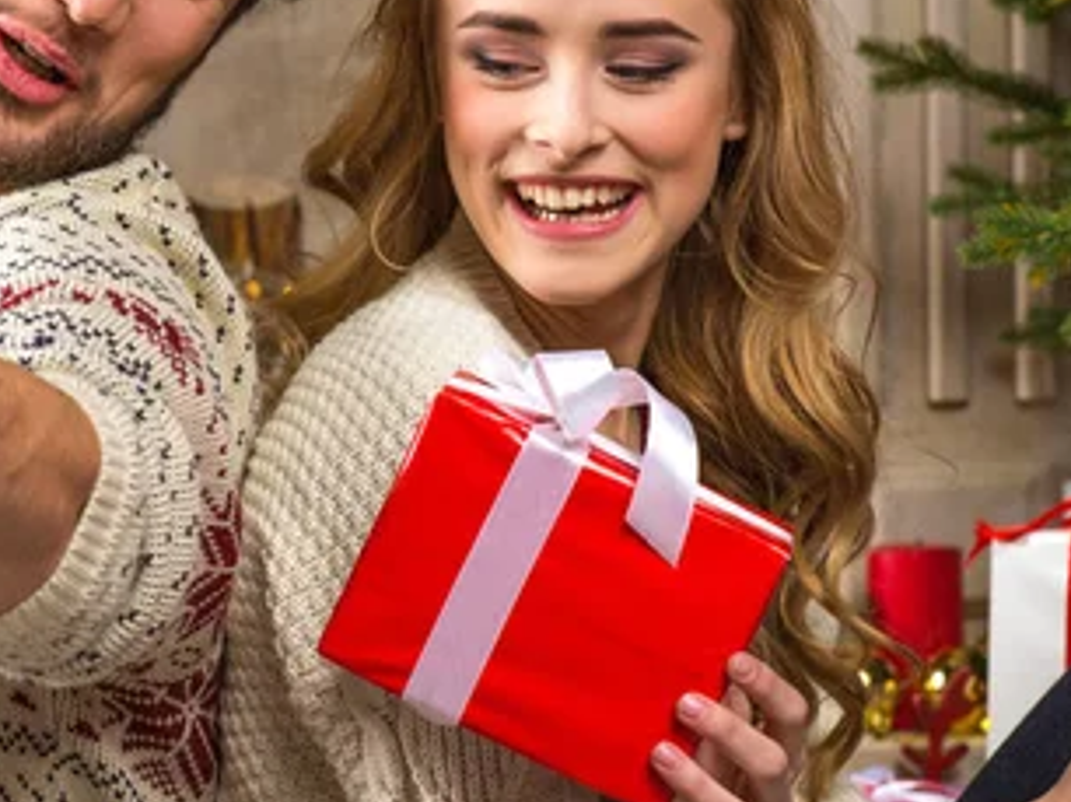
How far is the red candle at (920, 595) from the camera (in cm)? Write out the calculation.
Opposite edges: (923, 543), (923, 661)
True size ≈ 12.9 cm
Apparent size = 661 − 543 = 118 px
Focal length ≈ 2620 px
Distance = focal length × true size ÷ apparent size = 2620 × 12.9 ÷ 118 = 286.4 cm
